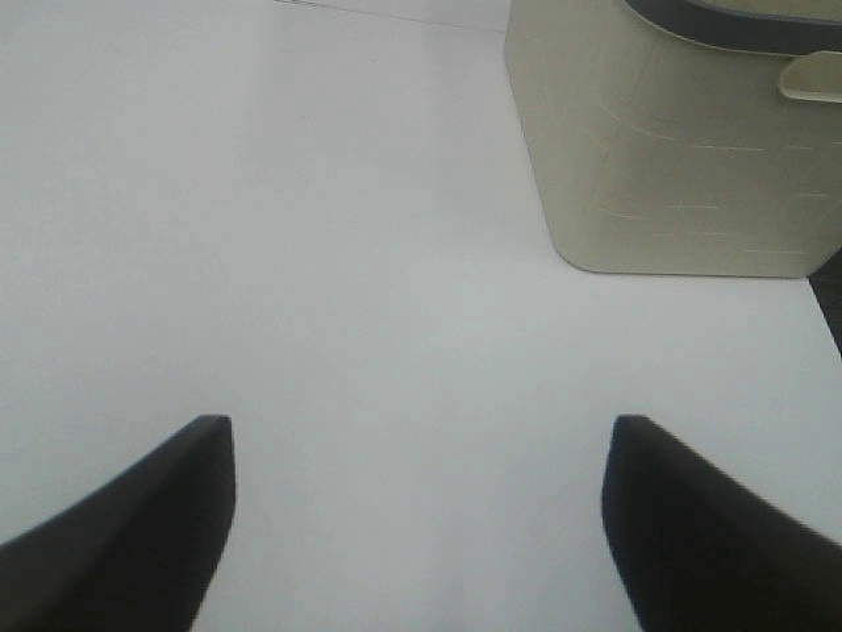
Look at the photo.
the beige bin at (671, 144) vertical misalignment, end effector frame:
up: 17 millimeters
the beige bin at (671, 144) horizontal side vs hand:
right
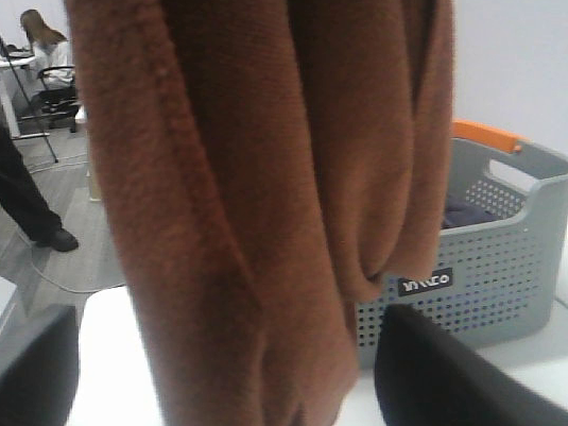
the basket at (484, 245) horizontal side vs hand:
right
